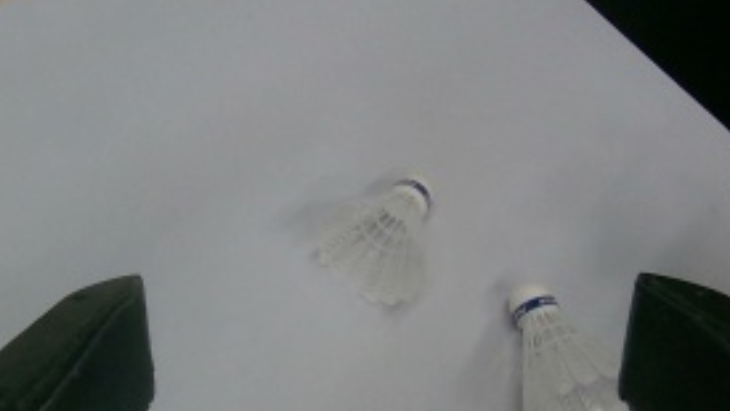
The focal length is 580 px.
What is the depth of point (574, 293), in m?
0.367
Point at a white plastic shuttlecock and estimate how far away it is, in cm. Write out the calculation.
Location: (370, 247)
Edge pixels: (324, 233), (421, 243)
Size in pixels = √((421 - 324)² + (243 - 233)²) = 98 px
Real size ≈ 6.1 cm
Distance = focal length × real size / size in pixels = 580 × 6.1 / 98 = 36.1 cm
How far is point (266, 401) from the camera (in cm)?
29.2
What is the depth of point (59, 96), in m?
0.327
